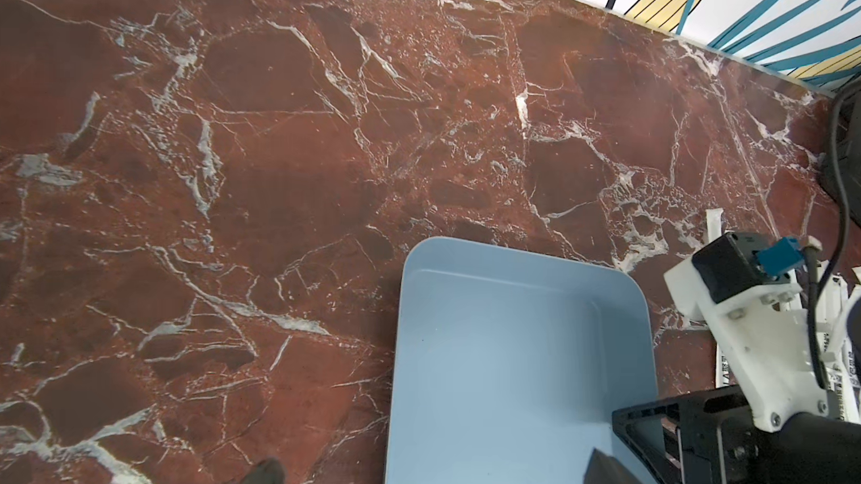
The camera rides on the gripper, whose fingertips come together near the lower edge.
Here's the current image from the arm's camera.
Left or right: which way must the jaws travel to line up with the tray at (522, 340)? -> right
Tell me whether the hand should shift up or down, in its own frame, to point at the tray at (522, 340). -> down
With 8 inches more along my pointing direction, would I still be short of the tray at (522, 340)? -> no
